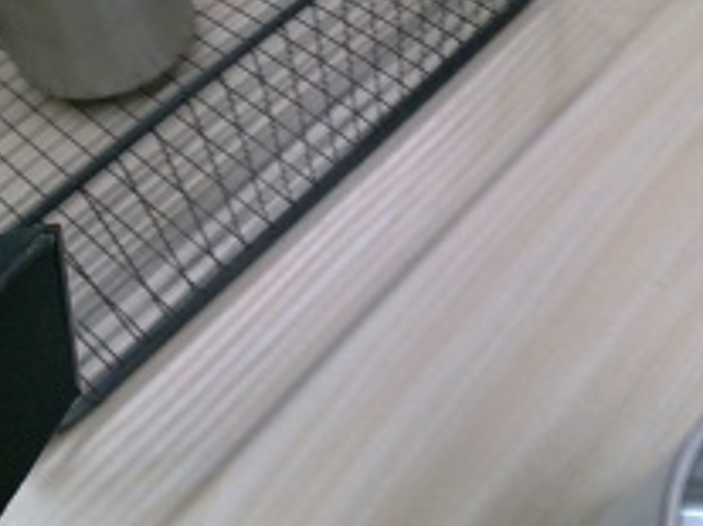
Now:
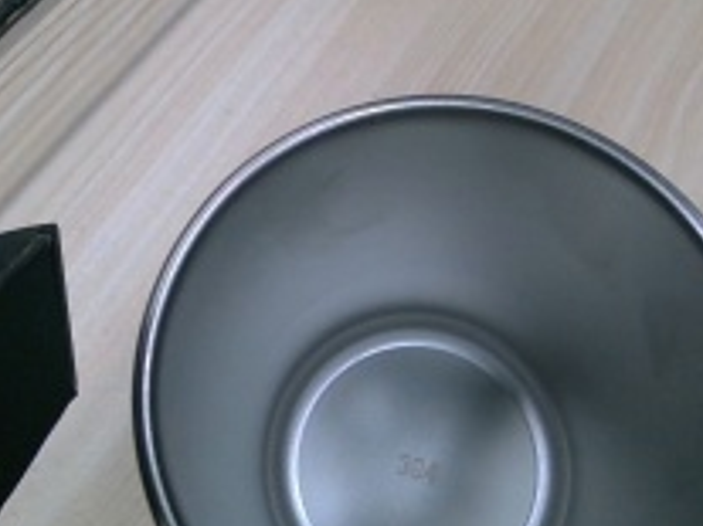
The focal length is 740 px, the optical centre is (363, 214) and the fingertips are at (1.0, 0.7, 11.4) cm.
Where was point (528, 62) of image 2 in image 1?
out of view
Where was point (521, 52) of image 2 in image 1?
out of view
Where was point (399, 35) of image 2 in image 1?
[676, 231]
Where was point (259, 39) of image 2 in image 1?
[556, 217]
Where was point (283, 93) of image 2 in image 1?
[580, 268]
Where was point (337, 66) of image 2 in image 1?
[624, 251]
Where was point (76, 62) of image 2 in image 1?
[400, 218]
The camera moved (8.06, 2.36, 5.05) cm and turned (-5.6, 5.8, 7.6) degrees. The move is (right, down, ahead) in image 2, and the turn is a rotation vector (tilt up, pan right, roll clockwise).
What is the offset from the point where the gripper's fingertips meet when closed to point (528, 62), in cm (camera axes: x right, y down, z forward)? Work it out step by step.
In image 1: out of view, so can't triangulate
Depth by eye ≈ 24.7 cm
Right of the camera = (x − centre x) × depth / focal length = (528 − 363) × 24.7 / 740 = 5.5 cm
Down from the camera = (y − centre y) × depth / focal length = (62 − 214) × 24.7 / 740 = -5.1 cm
Offset = (right, down, depth) − fingertips = (5.5, -5.1, 24.7) − (1.0, 0.7, 11.4) = (4.5, -5.8, 13.3) cm
Would closing now pinch that exact spot? no
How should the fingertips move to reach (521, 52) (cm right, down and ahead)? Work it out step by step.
In image 1: out of view, so can't triangulate
Depth by eye ≈ 24.9 cm
Right of the camera = (x − centre x) × depth / focal length = (521 − 363) × 24.9 / 740 = 5.3 cm
Down from the camera = (y − centre y) × depth / focal length = (52 − 214) × 24.9 / 740 = -5.5 cm
Offset = (right, down, depth) − fingertips = (5.3, -5.5, 24.9) − (1.0, 0.7, 11.4) = (4.3, -6.2, 13.5) cm
Would closing now pinch that exact spot? no
